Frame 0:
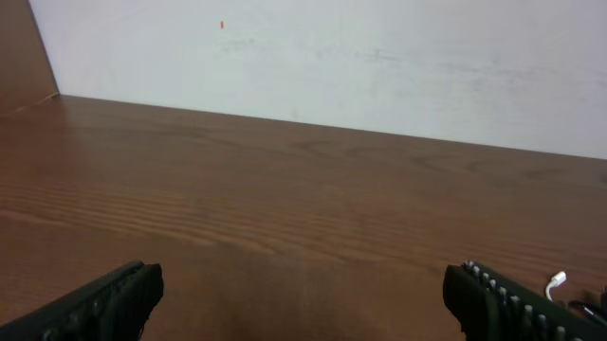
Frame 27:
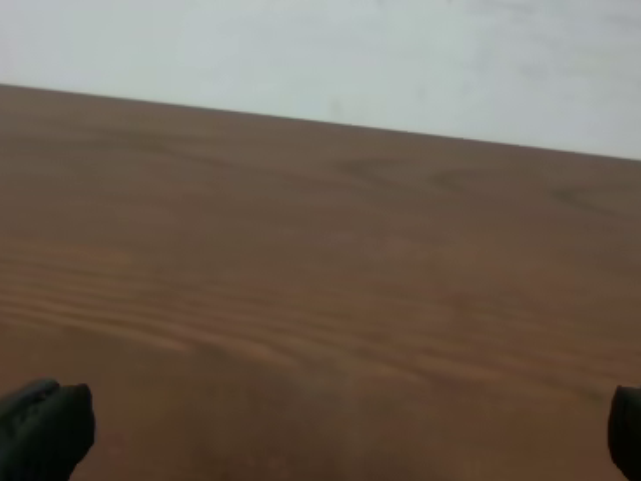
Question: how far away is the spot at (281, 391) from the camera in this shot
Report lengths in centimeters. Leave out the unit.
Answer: 31.0

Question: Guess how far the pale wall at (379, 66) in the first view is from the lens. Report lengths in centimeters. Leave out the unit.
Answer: 55.1

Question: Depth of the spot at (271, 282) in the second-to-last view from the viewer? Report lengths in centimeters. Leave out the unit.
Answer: 28.9

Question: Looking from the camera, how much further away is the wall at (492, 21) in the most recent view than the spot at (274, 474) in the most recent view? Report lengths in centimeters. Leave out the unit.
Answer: 26.2

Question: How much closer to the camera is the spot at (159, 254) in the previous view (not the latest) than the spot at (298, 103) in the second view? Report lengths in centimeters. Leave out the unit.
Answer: 30.3

